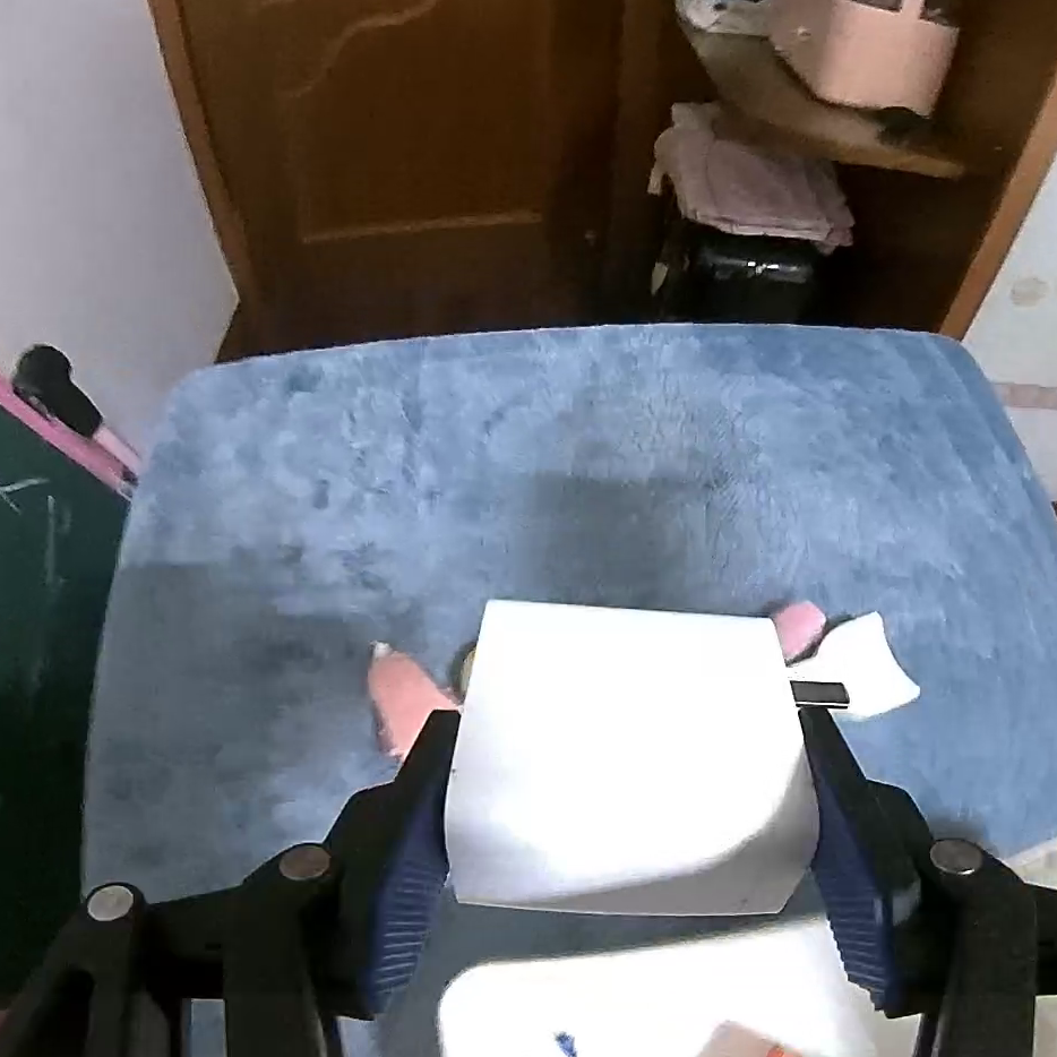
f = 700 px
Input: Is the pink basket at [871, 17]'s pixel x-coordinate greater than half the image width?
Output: yes
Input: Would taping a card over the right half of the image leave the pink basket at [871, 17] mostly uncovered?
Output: no
